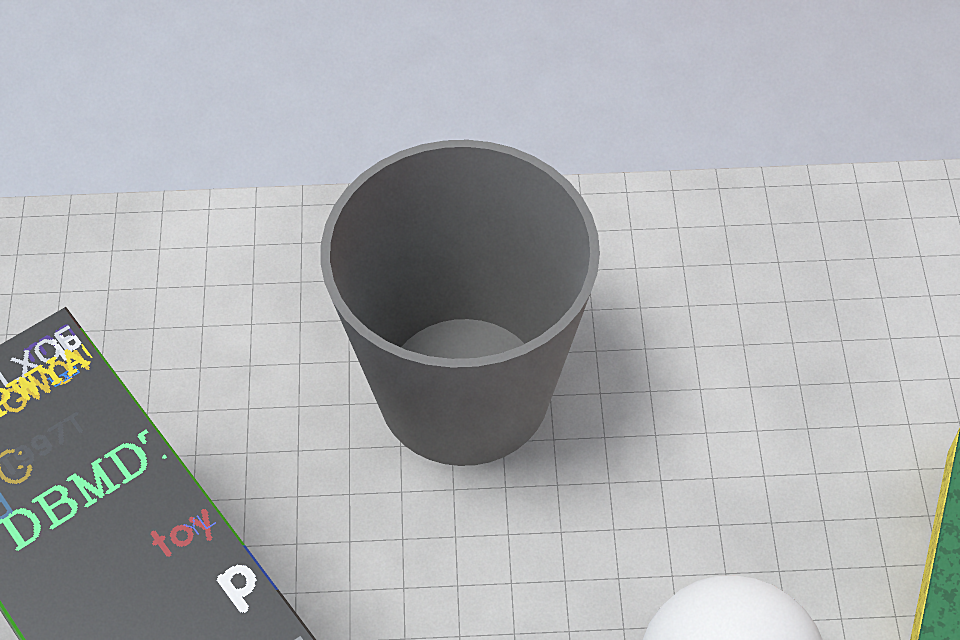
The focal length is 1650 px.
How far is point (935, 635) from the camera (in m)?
0.506
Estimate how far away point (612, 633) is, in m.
0.534
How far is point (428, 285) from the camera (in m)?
0.580
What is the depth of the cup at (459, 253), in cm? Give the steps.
Actual size ≈ 10.6 cm
Opposite edges: (413, 147), (537, 429)
Size in the image = sqrt((537 - 413)^2 + (429 - 147)^2) = 308 px
Distance = focal length * actual size / size in the image = 1650 * 10.6 / 308 = 56.8 cm
